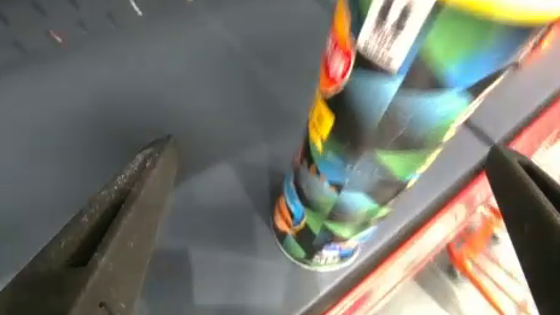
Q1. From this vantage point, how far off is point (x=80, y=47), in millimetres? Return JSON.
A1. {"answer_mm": 342}

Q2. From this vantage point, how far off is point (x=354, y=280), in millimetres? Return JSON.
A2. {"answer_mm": 265}

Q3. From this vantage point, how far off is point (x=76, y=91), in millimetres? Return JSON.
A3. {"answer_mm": 318}

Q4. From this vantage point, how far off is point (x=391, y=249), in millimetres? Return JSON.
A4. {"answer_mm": 277}

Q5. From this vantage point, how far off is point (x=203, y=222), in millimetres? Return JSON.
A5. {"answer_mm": 270}

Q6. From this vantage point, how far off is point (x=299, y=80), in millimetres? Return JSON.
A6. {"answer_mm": 367}

